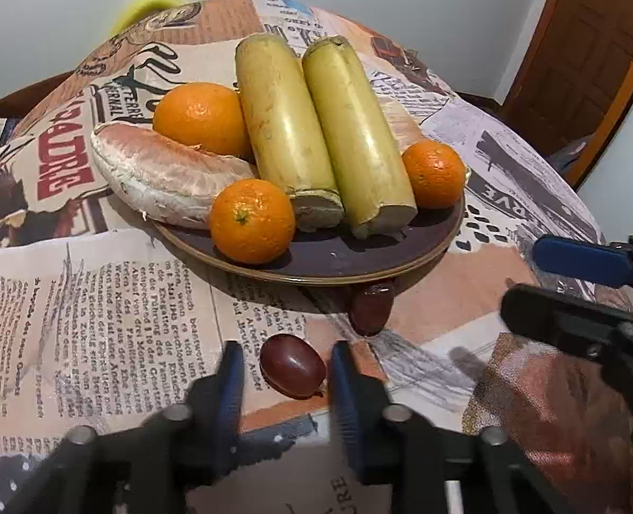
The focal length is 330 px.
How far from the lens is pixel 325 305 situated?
146mm

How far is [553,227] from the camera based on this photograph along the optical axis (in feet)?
0.758

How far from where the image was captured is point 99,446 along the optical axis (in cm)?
5.7

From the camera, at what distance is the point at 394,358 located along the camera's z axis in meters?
0.133

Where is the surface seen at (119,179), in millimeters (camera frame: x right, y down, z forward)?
(-86, -35, 122)

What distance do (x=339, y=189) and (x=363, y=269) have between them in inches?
1.58

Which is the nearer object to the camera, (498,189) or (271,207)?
(271,207)

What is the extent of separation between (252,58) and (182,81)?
7.64 inches

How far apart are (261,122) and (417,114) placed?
20.5cm

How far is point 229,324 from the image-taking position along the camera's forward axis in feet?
0.431

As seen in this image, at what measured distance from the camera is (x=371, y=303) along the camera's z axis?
0.134m

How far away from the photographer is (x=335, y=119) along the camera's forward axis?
148 millimetres

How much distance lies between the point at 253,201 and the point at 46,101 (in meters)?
0.489

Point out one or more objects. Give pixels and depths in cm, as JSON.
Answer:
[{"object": "newsprint-patterned tabletop", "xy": [75, 308], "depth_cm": 11.1}, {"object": "small dark red oval fruit", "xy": [293, 364], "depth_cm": 11.2}, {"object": "brown round plate", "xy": [342, 260], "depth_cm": 14.6}]

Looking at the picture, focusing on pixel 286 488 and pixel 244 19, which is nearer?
pixel 286 488

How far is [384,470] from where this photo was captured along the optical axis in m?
0.064

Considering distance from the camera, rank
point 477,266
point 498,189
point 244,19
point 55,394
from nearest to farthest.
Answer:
point 55,394 → point 477,266 → point 498,189 → point 244,19

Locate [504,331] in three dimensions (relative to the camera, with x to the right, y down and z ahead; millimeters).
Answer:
(97, 37, 145)
